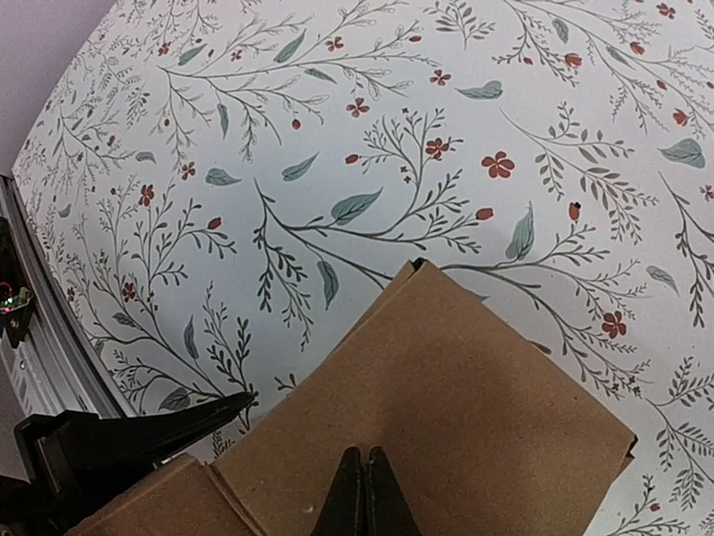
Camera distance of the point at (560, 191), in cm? The point at (560, 191) appears at a camera distance of 18.1 cm.
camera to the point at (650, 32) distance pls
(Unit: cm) The distance from the camera to the point at (650, 32) is 17.3 cm.
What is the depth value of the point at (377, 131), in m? Measured from the camera, the point at (377, 131) is 0.217 m away.
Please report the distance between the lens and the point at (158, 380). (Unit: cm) From where the picture was taken, the point at (158, 380) is about 23.6 cm away.
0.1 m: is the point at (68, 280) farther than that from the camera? yes
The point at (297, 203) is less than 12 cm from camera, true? no
